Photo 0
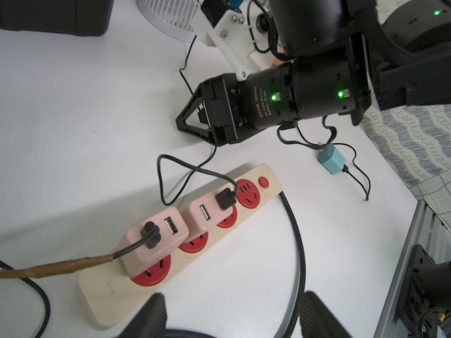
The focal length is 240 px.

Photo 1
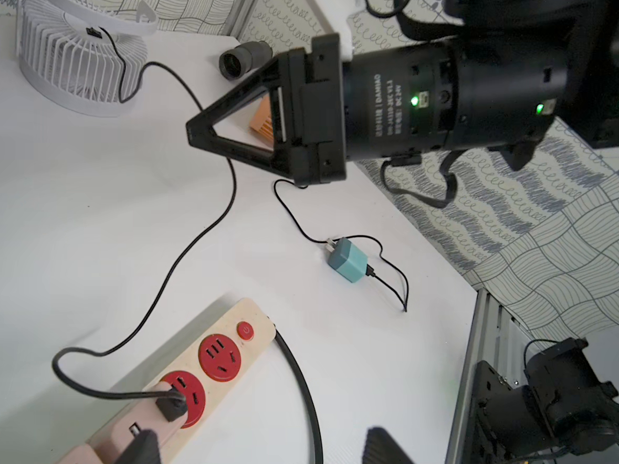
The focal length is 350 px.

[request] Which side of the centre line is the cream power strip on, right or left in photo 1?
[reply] Left.
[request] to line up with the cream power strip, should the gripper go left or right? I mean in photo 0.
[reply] Left.
